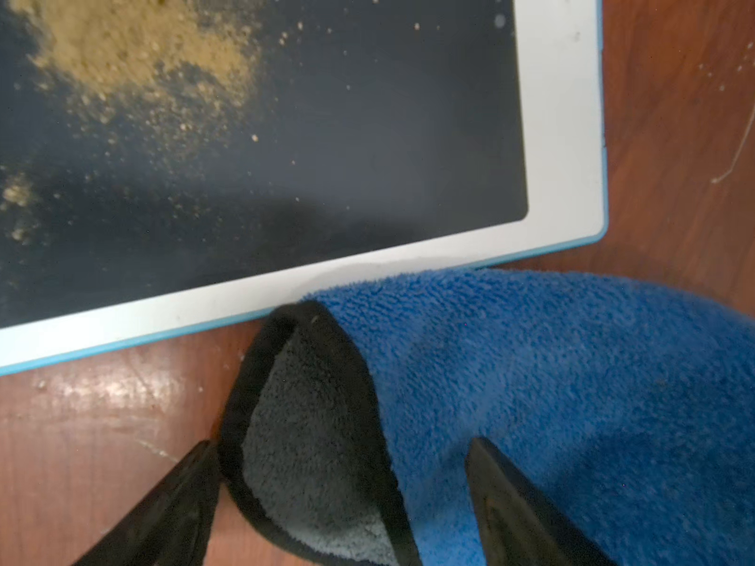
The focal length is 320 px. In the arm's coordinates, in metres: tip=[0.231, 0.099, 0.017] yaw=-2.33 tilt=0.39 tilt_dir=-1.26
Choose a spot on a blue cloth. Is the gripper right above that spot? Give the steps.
Blue cloth: pixel (639, 397)
Where the gripper would land: (352, 460)
Offset right in the picture ≈ 0.090 m
Offset up in the picture ≈ 0.016 m
Picture right, in the arm's axes = (cos(yaw), sin(yaw)) = (cos(-2.33), sin(-2.33)) = (-0.688, -0.725)
Picture up, in the arm's axes = (-sin(yaw), cos(yaw)) = (0.725, -0.688)
Move = offset right · picture right + offset up · picture up = 0.090 · (-0.688, -0.725) + 0.016 · (0.725, -0.688) = (-0.050, -0.076) m
Target = tip + move = (0.231, 0.099) + (-0.050, -0.076) = (0.181, 0.023) m
Length of the move = √((-0.050)² + (-0.076)²) = 0.091 m
Lined up (within 0.02 m)? 0.091 ≥ 0.02, so no
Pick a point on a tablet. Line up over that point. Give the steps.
Tablet: pixel (192, 162)
Where the gripper would land: (352, 460)
Offset right in the picture ≈ -0.042 m
Offset up in the picture ≈ 0.080 m
Picture right, in the arm's axes = (cos(yaw), sin(yaw)) = (cos(-2.33), sin(-2.33)) = (-0.688, -0.725)
Picture up, in the arm's axes = (-sin(yaw), cos(yaw)) = (0.725, -0.688)
Move = offset right · picture right + offset up · picture up = -0.042 · (-0.688, -0.725) + 0.080 · (0.725, -0.688) = (0.087, -0.025) m
Target = tip + move = (0.231, 0.099) + (0.087, -0.025) = (0.318, 0.074) m
Length of the move = √(0.087² + (-0.025)²) = 0.091 m
Lined up before the move (within 0.02 m)? 0.091 ≥ 0.02, so no
